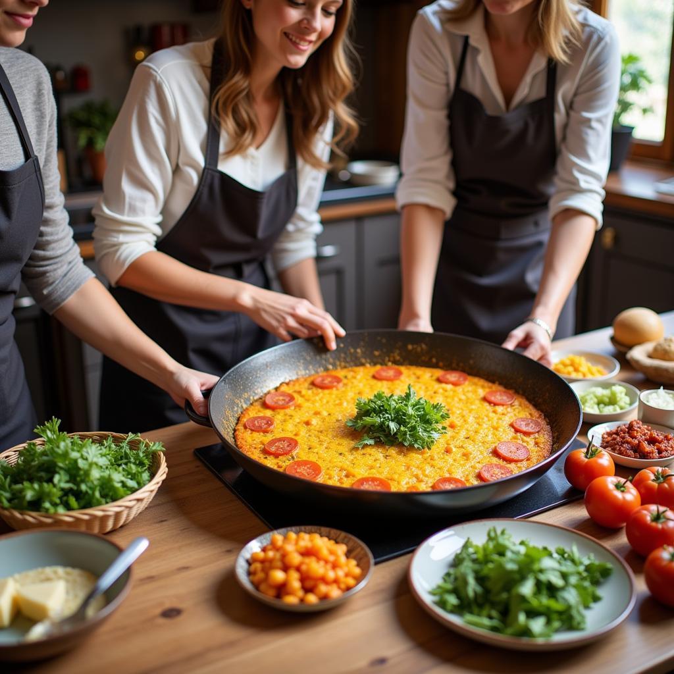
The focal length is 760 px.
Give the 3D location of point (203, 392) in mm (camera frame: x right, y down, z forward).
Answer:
(-284, 118, 1621)

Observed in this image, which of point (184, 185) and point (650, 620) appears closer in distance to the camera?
point (650, 620)

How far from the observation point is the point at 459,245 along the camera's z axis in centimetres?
257

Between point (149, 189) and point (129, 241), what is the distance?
14 centimetres

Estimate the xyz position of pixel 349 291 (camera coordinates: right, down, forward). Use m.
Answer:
(0.06, -0.22, 3.73)

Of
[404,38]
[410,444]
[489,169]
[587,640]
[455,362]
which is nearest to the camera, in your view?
[587,640]

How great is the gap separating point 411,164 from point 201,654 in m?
1.69

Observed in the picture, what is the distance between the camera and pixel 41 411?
3184 mm

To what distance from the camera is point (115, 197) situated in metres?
1.91

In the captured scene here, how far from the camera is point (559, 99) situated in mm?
2186

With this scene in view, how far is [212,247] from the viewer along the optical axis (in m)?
2.14

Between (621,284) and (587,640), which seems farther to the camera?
(621,284)

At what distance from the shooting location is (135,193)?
1.90 m

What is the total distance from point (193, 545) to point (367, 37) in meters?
3.71

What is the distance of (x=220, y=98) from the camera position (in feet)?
6.42

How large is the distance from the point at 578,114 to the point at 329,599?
1.62 meters

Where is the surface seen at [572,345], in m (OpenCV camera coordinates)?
(0.67, 0.03, 2.15)

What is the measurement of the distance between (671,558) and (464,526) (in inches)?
12.0

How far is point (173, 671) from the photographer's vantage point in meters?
1.01

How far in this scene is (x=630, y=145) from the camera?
12.8ft

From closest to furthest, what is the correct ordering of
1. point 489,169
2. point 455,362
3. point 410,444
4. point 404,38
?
point 410,444, point 455,362, point 489,169, point 404,38

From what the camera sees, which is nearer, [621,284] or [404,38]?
[621,284]

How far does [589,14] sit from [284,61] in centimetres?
88
